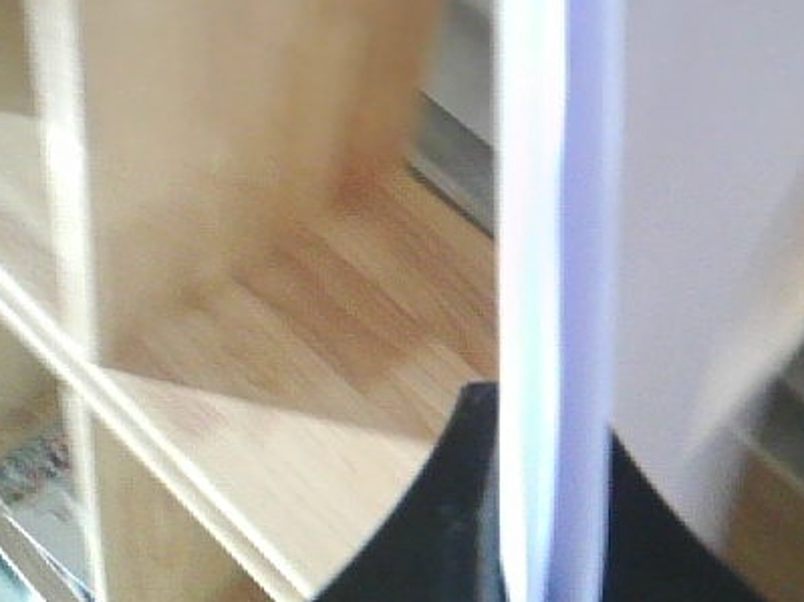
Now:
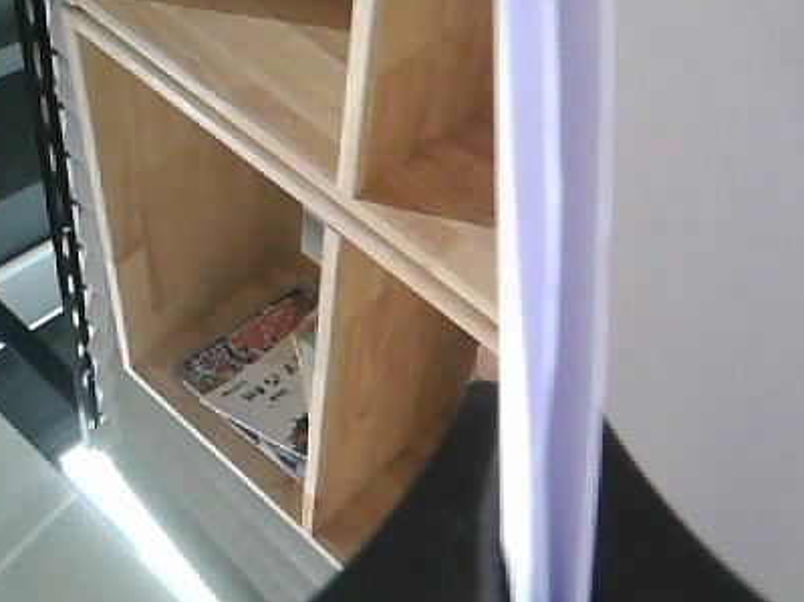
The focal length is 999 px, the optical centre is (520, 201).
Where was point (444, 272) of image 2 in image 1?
[191, 468]
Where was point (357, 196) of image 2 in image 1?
[97, 362]
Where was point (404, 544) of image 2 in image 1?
on the gripper
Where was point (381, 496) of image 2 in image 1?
out of view
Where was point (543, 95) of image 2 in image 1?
moved
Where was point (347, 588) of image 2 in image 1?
on the gripper
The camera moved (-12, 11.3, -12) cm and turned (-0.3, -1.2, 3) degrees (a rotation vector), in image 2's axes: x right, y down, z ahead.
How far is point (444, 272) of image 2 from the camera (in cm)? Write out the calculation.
Match in image 1: (191, 468)
Lens distortion: small
Corrected for the turn = (191, 468) rotated by (0.3, 1.2, -3) degrees = (229, 477)
Disparity in x = 229 − 444 = -215 px
Pixels from centre = 229 − 520 = -291 px
Depth = (focal length × move right − pixels from centre × move ahead) ÷ disparity = (999 × (-12) − (-291) × (-12)) ÷ (-215) = (-11988 − 3492) ÷ (-215) = -15480 ÷ (-215) = 72.0 cm
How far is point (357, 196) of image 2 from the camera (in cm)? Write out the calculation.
Match in image 1: (97, 362)
Lens distortion: small
Corrected for the turn = (97, 362) rotated by (0.3, 1.2, -3) degrees = (131, 376)
Disparity in x = 131 − 357 = -226 px
Pixels from centre = 131 − 520 = -389 px
Depth = (focal length × move right − pixels from centre × move ahead) ÷ disparity = (999 × (-12) − (-389) × (-12)) ÷ (-226) = (-11988 − 4668) ÷ (-226) = -16656 ÷ (-226) = 73.7 cm
